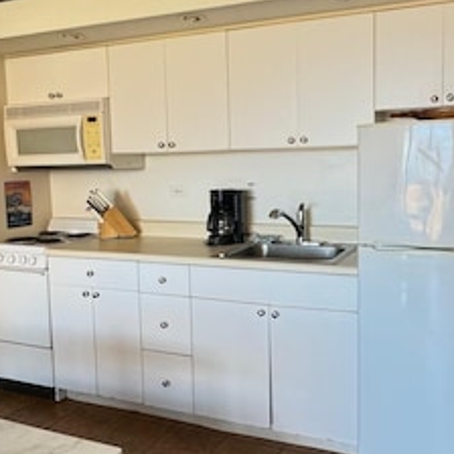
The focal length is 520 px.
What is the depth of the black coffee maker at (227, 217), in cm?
298.0
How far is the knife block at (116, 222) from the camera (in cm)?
322.3
